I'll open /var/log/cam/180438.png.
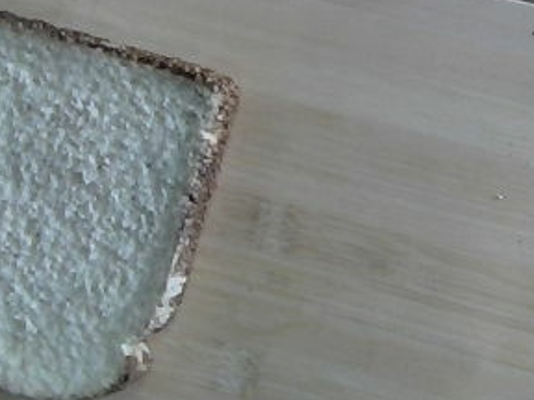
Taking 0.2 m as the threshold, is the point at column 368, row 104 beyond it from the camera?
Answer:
yep
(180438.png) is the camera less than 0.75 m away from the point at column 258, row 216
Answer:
yep
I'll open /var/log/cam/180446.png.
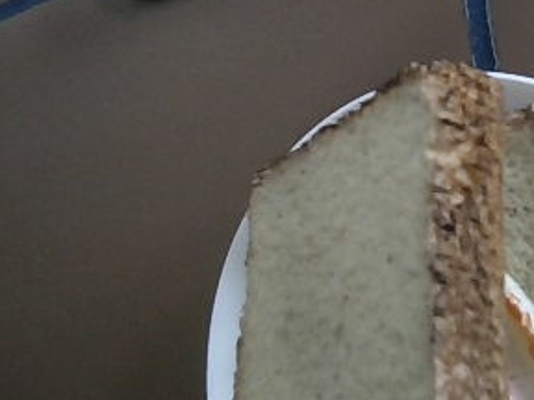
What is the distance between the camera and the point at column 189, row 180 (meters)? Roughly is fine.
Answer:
~0.38 m
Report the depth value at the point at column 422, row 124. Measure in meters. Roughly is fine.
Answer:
~0.15 m
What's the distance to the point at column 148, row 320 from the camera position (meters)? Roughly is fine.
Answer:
~0.39 m
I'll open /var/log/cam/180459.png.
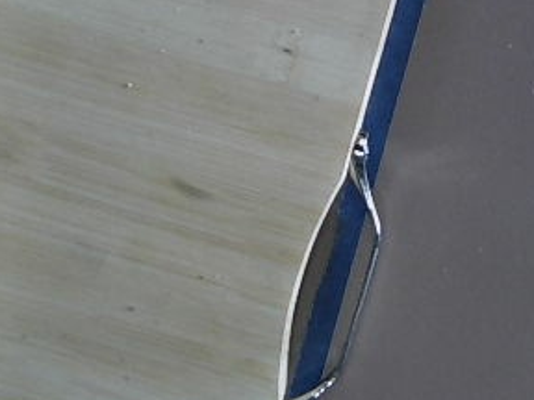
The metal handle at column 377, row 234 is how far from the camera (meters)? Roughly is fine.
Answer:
~0.31 m
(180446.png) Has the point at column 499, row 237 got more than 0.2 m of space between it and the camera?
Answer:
nope
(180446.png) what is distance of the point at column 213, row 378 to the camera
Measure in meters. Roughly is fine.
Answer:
~0.32 m
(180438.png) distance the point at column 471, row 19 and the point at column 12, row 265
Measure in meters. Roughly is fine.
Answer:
~0.20 m
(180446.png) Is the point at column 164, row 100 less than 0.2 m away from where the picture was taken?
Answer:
nope
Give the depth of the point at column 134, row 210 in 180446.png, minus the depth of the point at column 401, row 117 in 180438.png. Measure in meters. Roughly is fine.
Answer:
0.08 m
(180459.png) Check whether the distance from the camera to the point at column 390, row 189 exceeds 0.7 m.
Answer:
nope
